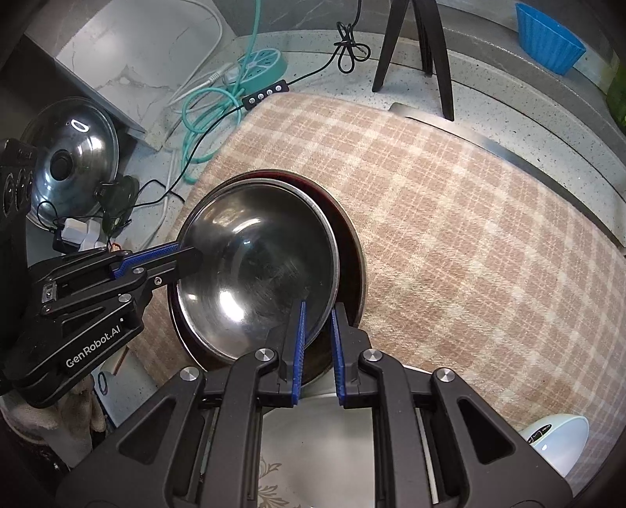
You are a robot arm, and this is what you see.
[INFO] depth reading for point (258,56): 32.9 cm
[INFO] point (204,157) depth estimate: 31.6 cm
[INFO] depth diff point (374,130) - point (344,440): 8.5 cm
[INFO] point (287,433) depth from viewpoint: 13.9 cm
[INFO] farther object (point (470,242) | point (271,360)): point (470,242)
